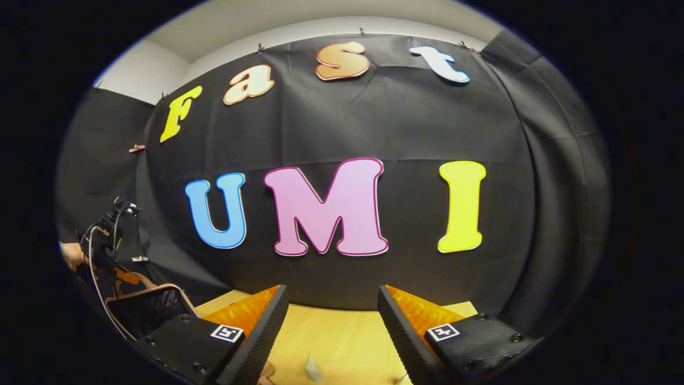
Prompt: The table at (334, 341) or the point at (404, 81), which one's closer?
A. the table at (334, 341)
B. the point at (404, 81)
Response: A. the table at (334, 341)

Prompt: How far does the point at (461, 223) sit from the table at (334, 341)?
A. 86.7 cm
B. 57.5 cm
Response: B. 57.5 cm

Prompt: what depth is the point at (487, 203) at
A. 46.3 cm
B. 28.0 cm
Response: A. 46.3 cm

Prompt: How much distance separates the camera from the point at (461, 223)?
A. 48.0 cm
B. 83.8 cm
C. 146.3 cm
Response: A. 48.0 cm

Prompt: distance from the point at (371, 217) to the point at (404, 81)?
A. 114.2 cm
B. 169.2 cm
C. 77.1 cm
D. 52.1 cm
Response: D. 52.1 cm

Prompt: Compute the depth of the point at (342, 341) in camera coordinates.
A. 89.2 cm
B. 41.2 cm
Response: B. 41.2 cm

